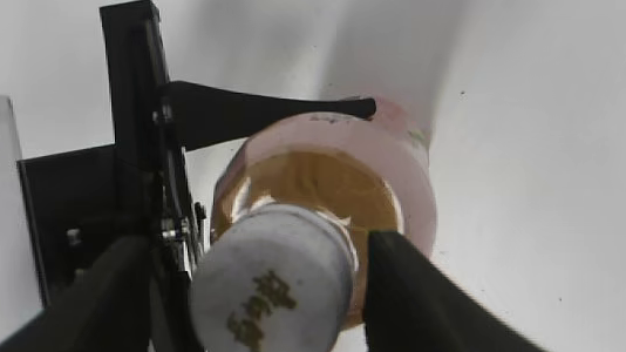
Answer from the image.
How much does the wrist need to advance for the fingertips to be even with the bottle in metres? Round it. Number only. 0.03
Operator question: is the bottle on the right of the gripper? yes
